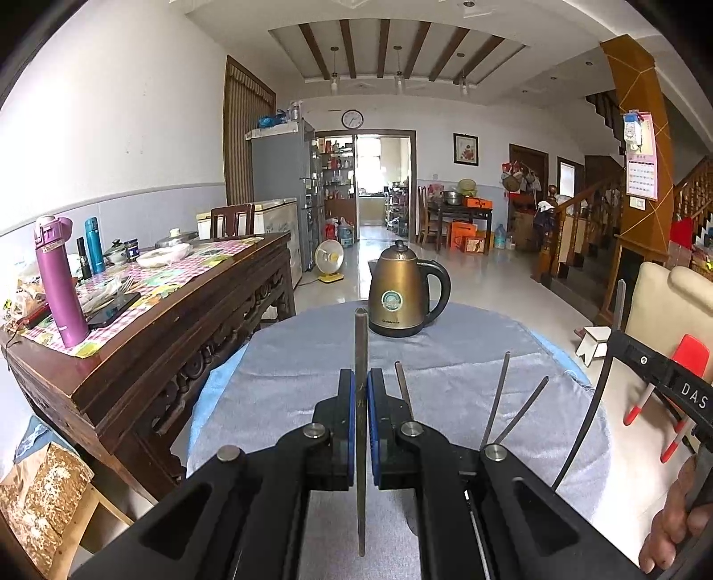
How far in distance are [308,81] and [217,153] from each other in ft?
7.398

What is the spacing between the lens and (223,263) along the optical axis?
25.66 inches

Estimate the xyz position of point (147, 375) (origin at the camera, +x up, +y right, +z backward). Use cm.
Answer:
(-11.3, -33.8, -34.0)

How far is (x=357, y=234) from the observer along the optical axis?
4.729 meters

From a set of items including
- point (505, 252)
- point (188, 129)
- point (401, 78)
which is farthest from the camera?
point (505, 252)

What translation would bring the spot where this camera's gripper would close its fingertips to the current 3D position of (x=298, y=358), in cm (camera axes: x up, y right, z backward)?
(-8.6, -13.1, -48.4)

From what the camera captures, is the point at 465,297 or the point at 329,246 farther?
the point at 329,246

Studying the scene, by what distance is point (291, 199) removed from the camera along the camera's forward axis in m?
2.446

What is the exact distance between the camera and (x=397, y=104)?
3.766m

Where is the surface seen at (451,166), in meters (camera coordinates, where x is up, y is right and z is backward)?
(2.486, 1.696, -4.213)

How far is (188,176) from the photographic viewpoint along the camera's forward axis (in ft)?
5.409

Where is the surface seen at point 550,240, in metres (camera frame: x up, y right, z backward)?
(0.809, 2.393, -2.685)

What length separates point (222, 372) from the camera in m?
0.546

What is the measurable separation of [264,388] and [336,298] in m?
1.990

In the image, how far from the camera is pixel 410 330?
27.29 inches

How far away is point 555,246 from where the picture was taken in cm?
261.9

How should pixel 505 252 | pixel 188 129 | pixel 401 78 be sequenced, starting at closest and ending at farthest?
1. pixel 188 129
2. pixel 401 78
3. pixel 505 252

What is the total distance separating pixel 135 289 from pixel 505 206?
17.882 feet

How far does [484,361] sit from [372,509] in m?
0.426

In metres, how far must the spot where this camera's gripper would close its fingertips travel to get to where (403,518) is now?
0.290

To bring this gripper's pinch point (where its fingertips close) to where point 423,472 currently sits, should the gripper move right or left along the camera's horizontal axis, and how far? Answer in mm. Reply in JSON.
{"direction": "right", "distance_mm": 18}

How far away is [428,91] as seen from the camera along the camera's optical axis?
3.375 metres

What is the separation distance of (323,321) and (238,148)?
261.1 cm

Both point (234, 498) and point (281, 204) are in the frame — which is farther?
point (281, 204)

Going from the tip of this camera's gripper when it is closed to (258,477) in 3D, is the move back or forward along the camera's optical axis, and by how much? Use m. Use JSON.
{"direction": "back", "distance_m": 0.065}

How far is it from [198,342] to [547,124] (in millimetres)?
6301
